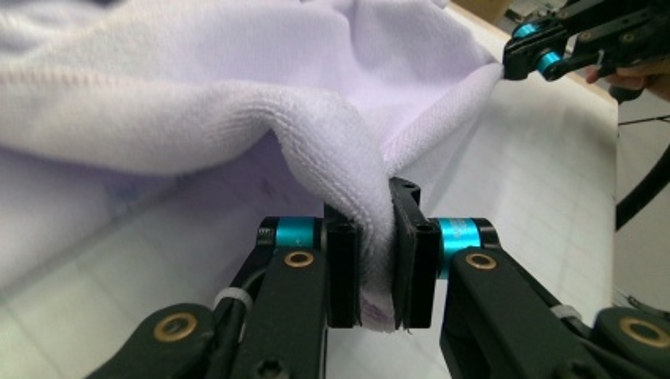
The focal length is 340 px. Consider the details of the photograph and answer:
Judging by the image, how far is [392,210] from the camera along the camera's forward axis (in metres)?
0.09

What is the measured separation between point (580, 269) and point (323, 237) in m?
0.17

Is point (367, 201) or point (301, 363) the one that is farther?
point (367, 201)

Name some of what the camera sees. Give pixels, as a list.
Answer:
- towel (237, 101)

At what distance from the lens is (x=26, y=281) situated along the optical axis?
105 millimetres

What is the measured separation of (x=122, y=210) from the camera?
0.422ft

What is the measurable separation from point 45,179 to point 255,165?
76mm

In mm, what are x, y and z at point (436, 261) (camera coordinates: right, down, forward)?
(23, 16, 78)

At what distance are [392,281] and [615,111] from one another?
401 mm

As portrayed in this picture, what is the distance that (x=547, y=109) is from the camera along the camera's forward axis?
0.31m

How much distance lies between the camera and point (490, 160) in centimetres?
22.7

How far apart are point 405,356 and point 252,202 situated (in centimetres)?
8.4

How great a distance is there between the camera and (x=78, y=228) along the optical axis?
0.12 meters

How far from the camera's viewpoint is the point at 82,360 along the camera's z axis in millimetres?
96

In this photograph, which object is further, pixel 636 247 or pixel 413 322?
pixel 636 247

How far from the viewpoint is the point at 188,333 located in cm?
5.3

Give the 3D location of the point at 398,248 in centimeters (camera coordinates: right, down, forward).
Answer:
(1.6, 1.5, 8.6)

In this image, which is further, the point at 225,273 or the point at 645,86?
the point at 645,86
